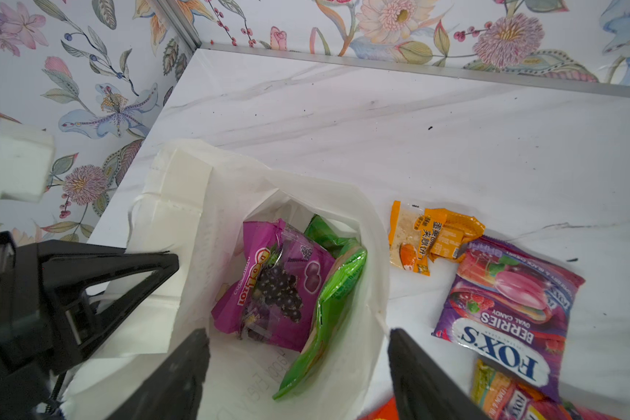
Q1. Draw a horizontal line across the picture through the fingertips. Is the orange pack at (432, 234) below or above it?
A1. Above

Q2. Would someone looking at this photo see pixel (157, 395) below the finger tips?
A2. Yes

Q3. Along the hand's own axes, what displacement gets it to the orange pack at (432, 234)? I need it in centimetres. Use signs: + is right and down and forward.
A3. [+20.2, +11.2, +23.4]

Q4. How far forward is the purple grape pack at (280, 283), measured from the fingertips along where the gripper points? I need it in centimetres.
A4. 12.9

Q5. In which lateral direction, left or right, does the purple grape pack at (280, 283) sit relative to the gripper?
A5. left

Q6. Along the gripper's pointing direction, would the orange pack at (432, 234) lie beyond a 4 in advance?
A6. Yes

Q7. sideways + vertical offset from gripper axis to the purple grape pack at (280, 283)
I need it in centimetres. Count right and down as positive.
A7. [-1.3, +9.6]

